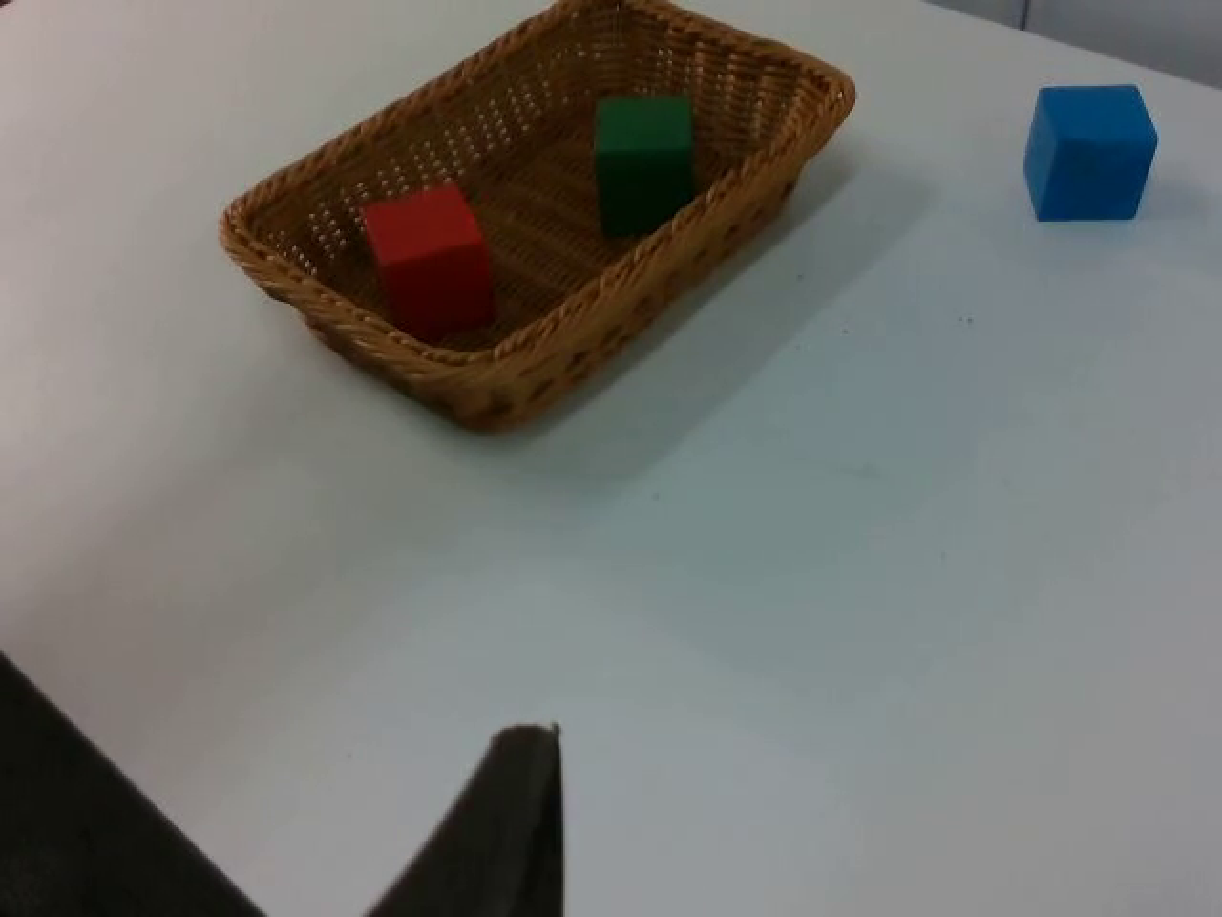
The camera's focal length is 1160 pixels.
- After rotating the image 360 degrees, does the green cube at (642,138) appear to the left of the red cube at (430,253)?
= no
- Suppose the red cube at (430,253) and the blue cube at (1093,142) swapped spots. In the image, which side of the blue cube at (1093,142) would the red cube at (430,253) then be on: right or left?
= right
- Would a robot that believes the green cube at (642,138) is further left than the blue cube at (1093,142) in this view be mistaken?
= no
